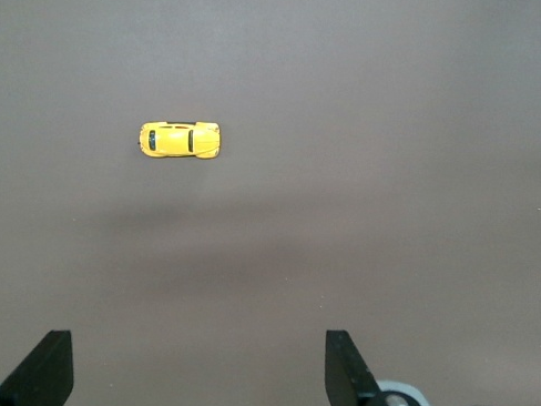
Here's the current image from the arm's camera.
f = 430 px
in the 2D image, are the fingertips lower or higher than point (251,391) higher
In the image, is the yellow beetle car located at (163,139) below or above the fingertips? above
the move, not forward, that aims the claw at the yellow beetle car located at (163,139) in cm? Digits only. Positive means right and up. -7.2, +7.3
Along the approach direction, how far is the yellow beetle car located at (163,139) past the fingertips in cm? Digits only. 39.4
